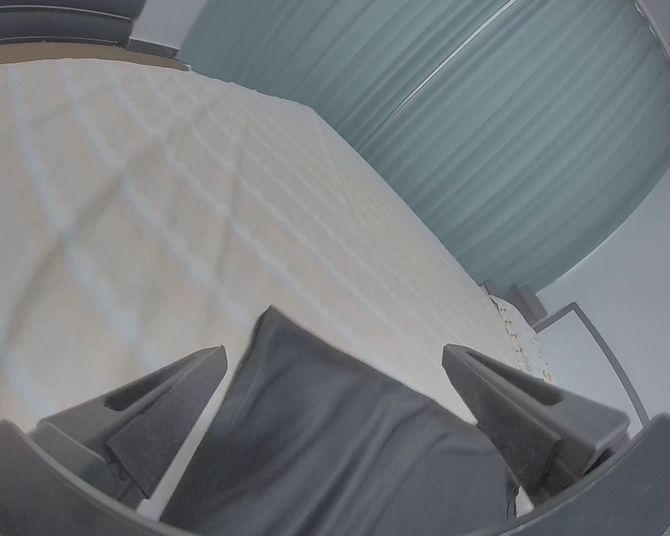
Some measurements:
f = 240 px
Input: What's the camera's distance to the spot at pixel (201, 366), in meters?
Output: 0.08 meters
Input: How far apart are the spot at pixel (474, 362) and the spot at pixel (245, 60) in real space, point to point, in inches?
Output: 73 inches
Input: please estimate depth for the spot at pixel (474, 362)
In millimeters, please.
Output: 77 millimeters
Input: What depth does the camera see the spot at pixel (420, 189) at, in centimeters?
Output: 133 centimeters
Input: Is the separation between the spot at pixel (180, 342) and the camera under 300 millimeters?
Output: Yes
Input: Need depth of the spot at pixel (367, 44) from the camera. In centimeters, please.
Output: 96 centimeters
